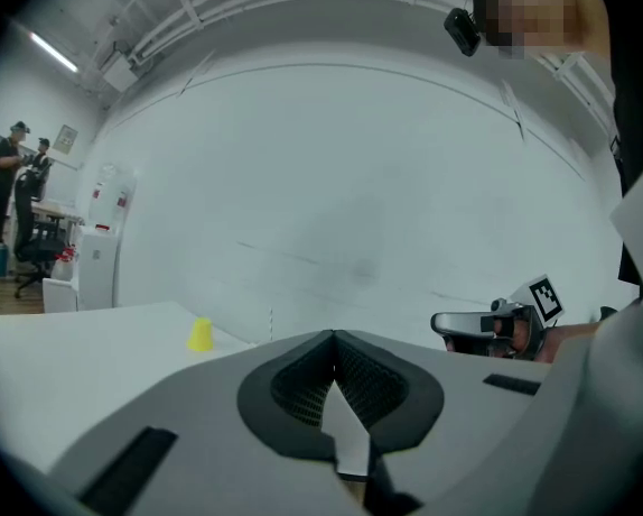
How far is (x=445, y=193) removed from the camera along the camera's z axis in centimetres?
51.9

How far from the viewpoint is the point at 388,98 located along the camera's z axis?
1.884 ft

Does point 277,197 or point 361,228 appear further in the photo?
point 277,197

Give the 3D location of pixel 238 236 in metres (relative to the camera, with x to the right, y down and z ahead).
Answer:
(-0.331, -0.084, 0.631)

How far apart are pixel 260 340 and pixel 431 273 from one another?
26.09 inches

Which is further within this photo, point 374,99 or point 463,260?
point 374,99

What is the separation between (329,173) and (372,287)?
443 millimetres

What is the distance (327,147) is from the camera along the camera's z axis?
600 millimetres

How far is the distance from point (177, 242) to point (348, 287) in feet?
2.678

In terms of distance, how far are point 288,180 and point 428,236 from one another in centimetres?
55.9

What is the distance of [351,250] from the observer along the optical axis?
56.2 centimetres

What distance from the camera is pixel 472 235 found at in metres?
0.495

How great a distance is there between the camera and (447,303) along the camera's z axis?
49.7 cm

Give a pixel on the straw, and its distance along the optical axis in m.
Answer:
[270,325], 0.580 m

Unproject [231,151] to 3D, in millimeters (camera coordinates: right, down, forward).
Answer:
(-435, -498, 670)

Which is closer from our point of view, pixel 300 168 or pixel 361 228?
pixel 361 228

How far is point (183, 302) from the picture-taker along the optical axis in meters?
0.657

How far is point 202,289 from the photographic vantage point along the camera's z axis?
64.3 cm
